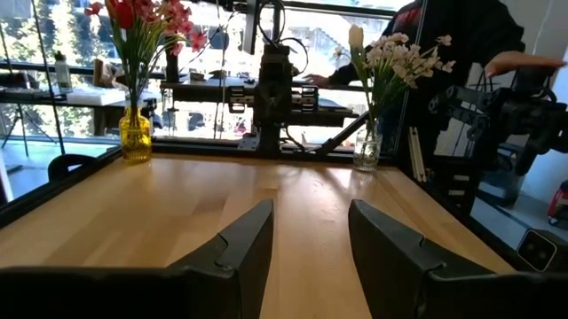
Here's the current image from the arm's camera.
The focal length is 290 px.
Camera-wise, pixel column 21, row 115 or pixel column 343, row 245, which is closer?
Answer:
pixel column 343, row 245
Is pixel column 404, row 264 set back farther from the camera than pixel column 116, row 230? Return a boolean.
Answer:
False
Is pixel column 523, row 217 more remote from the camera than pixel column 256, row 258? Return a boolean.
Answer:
True
